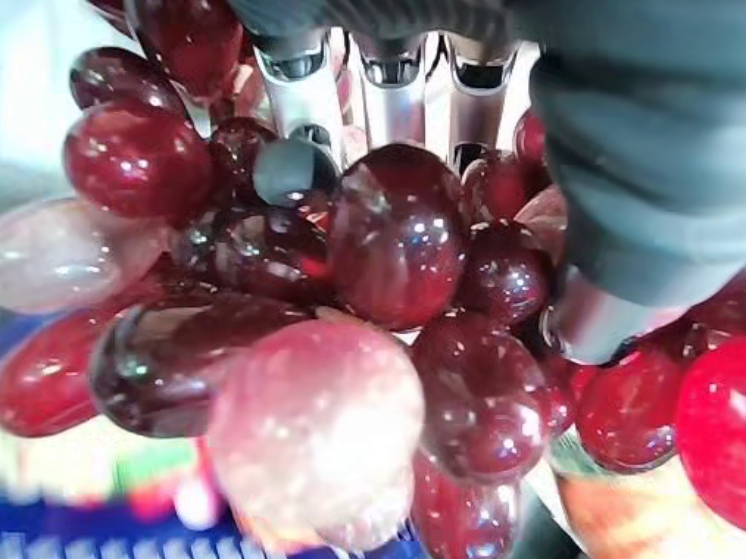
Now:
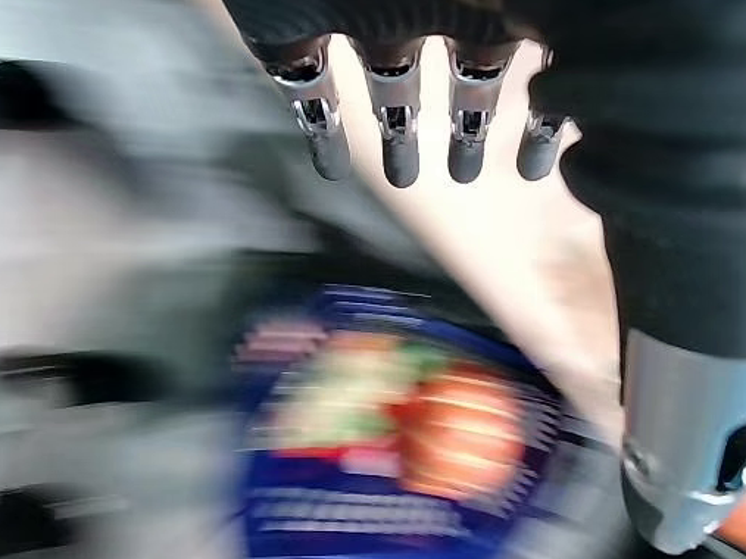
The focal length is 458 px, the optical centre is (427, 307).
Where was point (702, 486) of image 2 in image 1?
on the gripper
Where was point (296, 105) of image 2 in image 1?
moved
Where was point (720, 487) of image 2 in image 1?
on the gripper
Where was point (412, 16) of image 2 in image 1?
on the gripper
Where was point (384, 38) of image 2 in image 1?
on the gripper
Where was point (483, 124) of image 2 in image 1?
moved
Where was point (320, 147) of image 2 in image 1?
moved
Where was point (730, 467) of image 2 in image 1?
on the gripper
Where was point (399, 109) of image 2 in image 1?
moved
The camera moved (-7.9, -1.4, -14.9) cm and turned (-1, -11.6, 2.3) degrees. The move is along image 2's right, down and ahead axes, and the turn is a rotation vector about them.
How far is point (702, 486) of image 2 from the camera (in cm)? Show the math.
Match in image 1: it moves with the camera, so can't triangulate
Depth by eye ≈ 6.8 cm
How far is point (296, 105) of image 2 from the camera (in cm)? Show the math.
Match in image 1: it moved, so can't triangulate
Depth by eye ≈ 13.8 cm
